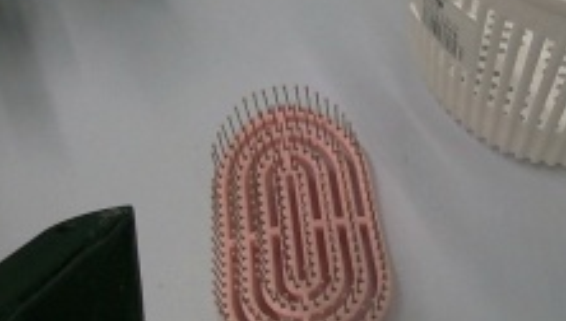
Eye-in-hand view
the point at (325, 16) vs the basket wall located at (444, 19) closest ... the basket wall located at (444, 19)
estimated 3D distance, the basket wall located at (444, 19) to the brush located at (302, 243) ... 11 cm
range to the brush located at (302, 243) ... 24 cm
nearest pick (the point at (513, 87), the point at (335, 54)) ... the point at (513, 87)
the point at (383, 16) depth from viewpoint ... 32 cm
